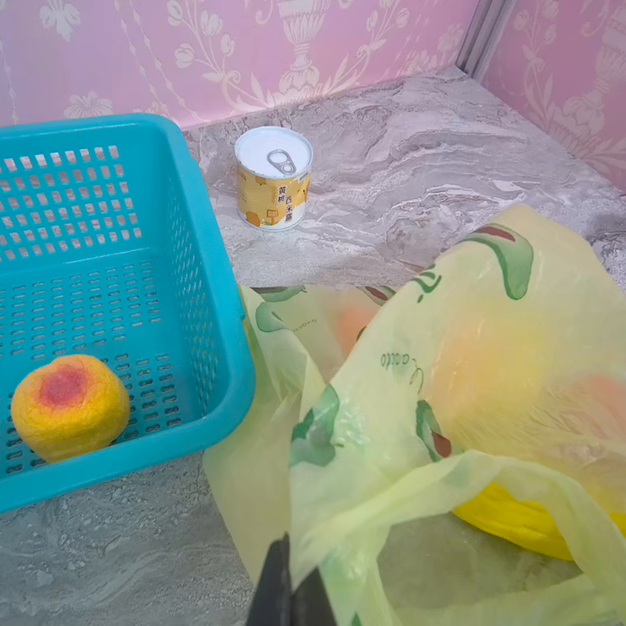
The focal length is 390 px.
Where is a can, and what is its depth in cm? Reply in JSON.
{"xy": [271, 149], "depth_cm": 37.1}
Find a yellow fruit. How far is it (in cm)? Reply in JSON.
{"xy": [68, 408], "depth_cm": 23.1}
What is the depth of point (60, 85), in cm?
41.1
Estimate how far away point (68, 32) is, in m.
0.382
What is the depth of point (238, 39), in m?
0.462
